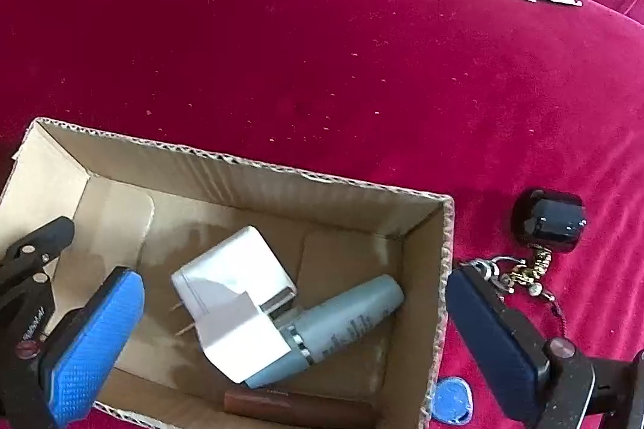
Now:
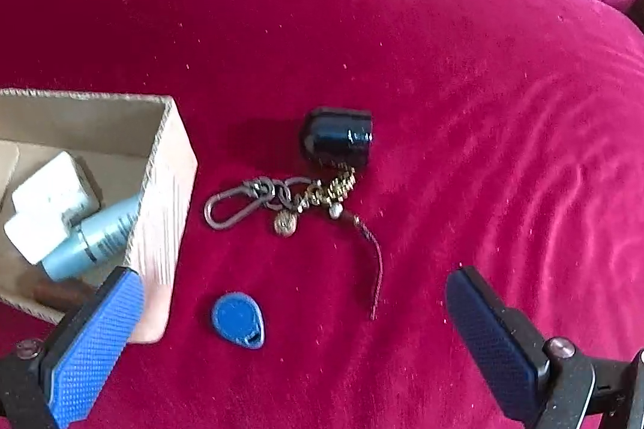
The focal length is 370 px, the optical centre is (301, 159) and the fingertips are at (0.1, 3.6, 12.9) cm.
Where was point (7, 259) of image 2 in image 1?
[155, 347]
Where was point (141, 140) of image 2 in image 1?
[364, 219]
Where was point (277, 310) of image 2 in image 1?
[483, 388]
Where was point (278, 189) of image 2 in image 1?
[492, 270]
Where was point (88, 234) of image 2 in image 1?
[309, 339]
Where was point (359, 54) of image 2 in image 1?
[540, 117]
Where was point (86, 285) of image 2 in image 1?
[298, 392]
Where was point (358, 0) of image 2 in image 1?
[530, 52]
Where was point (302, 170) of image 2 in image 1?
[508, 248]
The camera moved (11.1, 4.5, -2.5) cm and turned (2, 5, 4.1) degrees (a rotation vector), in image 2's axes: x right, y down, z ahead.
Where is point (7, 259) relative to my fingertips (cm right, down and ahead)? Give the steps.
In image 1: (155, 347)
Lens distortion: significant, but it mostly cancels in the depth
Corrected for the turn = (155, 347) rotated by (-2, -5, -4.1) degrees = (128, 383)
Disparity in y = 383 - 259 = 124 px
Pixels from centre = 383 - 159 = 224 px
Depth = (focal length * move down - pixels from centre * move ahead) / disparity = (370 * 4.5 - 224 * (-2.5)) / 124 = (1665 - (-560)) / 124 = 2225 / 124 = 17.9 cm
Right of the camera: about -19.3 cm
Down from the camera: about 6.6 cm
From the fingertips = (right, down, depth) - fingertips = (-19.3, 6.6, 17.9) - (0.1, 3.6, 12.9) = (-19.4, 3.0, 5.0) cm
Between the fingers? no
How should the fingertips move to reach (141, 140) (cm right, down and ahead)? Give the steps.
In image 1: (364, 219)
Lens distortion: small
Corrected for the turn = (364, 219) rotated by (-2, -5, -4.1) degrees = (336, 228)
Disparity in x = 336 - 141 = 195 px
Pixels from centre = 336 - 301 = 35 px
Depth = (focal length * move right - pixels from centre * move ahead) / disparity = (370 * 11.1 - 35 * (-2.5)) / 195 = (4107 - (-87.5)) / 195 = 4194.5 / 195 = 21.5 cm
Right of the camera: about -10.0 cm
Down from the camera: about -1.2 cm
From the fingertips = (right, down, depth) - fingertips = (-10.0, -1.2, 21.5) - (0.1, 3.6, 12.9) = (-10.1, -4.8, 8.6) cm
Between the fingers? no
